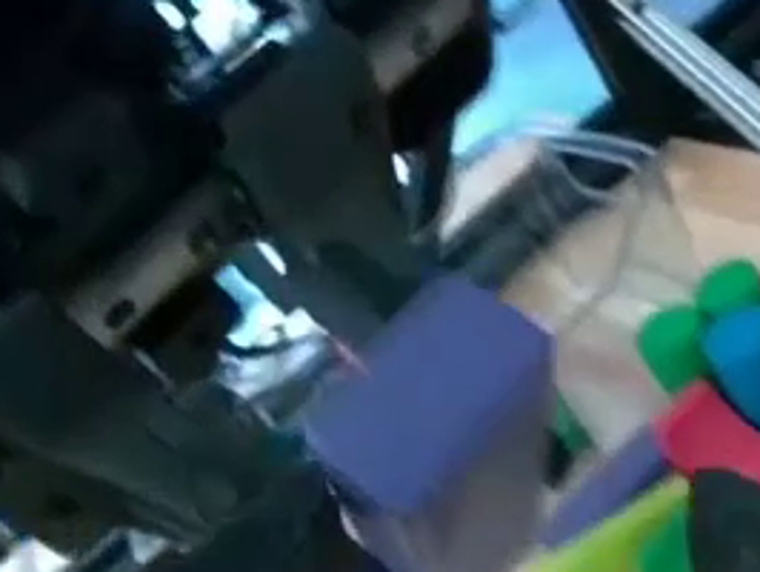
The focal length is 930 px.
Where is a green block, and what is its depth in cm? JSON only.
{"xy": [670, 333], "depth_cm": 38.1}
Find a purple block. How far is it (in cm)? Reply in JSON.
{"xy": [424, 427], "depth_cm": 7.8}
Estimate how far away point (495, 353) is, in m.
0.080
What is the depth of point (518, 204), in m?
0.613
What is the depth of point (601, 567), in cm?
37.2
